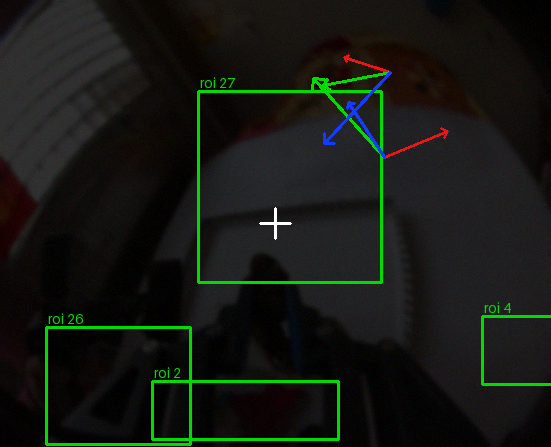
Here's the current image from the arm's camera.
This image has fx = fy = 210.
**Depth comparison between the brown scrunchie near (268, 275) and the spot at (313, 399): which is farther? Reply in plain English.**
I'd go with the spot at (313, 399).

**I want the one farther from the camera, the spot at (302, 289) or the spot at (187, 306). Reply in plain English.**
That would be the spot at (187, 306).

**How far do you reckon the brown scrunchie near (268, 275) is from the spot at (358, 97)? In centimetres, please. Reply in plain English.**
About 41.9 cm, straight-line.

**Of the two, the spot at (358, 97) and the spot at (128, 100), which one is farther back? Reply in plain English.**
Looks like the spot at (128, 100).

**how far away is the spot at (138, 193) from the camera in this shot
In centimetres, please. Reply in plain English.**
Somewhere near 49.4 cm.

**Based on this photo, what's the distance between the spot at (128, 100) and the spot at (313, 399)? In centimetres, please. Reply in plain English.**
75.2 cm

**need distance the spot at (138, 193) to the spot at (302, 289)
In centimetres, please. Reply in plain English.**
Just about 49.3 cm.

